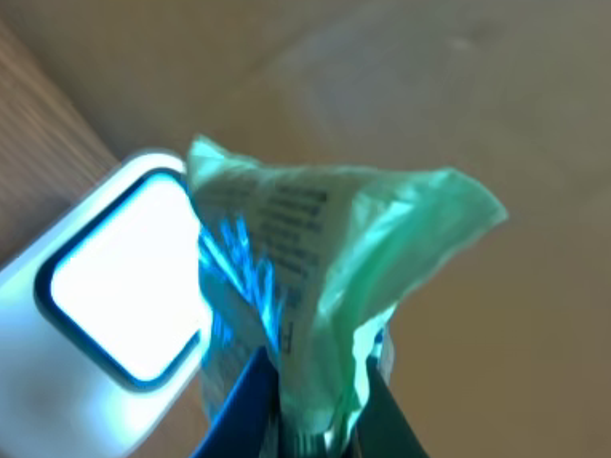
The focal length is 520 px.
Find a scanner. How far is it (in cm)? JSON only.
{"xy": [120, 292], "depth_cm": 21.7}
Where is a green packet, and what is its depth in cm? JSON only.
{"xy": [327, 260], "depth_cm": 8.0}
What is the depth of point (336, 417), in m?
0.07
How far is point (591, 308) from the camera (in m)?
0.30
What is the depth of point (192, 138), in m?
0.32
